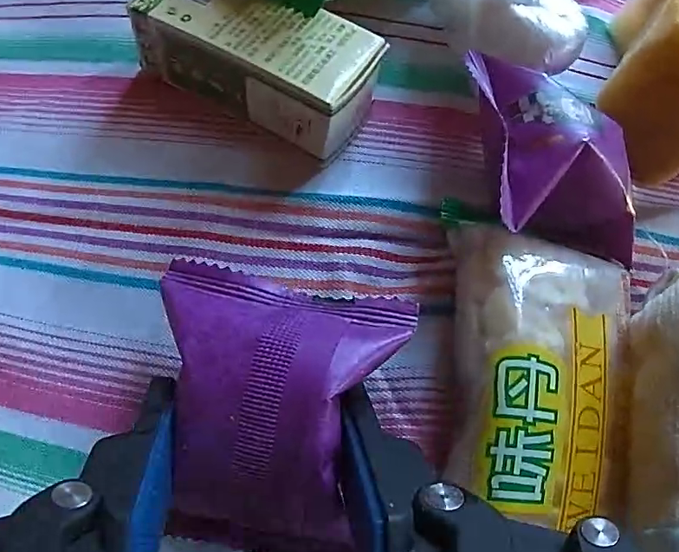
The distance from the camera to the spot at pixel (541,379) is 11cm.
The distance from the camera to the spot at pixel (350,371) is 10cm.
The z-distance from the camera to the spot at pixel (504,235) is 13cm.
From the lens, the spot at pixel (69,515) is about 7cm away.
